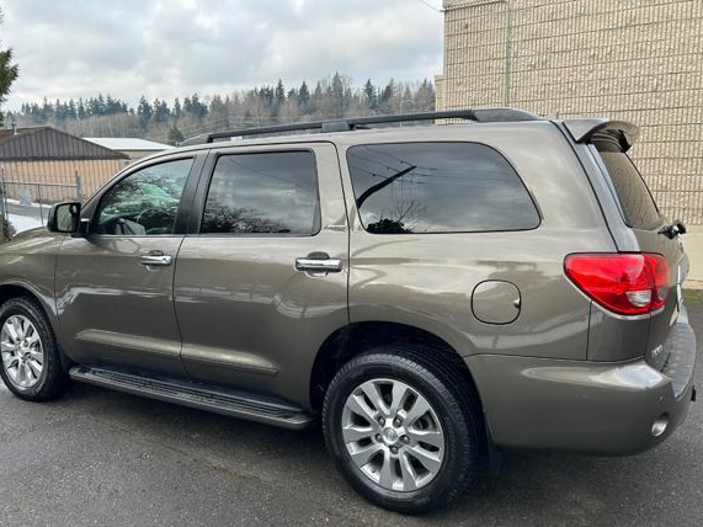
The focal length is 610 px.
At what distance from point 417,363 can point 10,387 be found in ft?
11.0

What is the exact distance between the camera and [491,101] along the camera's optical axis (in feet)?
29.4

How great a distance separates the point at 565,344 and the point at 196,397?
2.10 m

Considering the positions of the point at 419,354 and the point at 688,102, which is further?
the point at 688,102

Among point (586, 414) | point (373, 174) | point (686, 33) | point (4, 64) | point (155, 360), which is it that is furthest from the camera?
point (4, 64)

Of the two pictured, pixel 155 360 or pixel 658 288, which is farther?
pixel 155 360

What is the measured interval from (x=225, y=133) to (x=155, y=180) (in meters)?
0.54

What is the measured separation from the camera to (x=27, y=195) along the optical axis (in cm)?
1814

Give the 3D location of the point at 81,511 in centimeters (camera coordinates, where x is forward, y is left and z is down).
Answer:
(298, 133, 122)

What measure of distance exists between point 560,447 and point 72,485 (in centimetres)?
250

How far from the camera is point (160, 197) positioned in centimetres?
383

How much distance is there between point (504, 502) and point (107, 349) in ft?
8.46

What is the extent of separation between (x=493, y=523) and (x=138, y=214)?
108 inches

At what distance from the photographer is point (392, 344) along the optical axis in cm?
302

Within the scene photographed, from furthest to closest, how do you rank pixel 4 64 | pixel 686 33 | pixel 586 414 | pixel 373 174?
1. pixel 4 64
2. pixel 686 33
3. pixel 373 174
4. pixel 586 414

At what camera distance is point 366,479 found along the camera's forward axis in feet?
9.88

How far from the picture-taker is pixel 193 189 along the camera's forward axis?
3647 millimetres

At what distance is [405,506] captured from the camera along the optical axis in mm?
2899

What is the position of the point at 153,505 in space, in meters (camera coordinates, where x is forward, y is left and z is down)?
(3.04, 0.99, 1.21)

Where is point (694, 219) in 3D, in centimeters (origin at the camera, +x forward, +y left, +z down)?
(783, -433, -55)

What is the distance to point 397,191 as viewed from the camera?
3000 mm

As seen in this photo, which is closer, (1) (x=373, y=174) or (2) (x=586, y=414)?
(2) (x=586, y=414)

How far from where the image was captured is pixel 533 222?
2656 mm
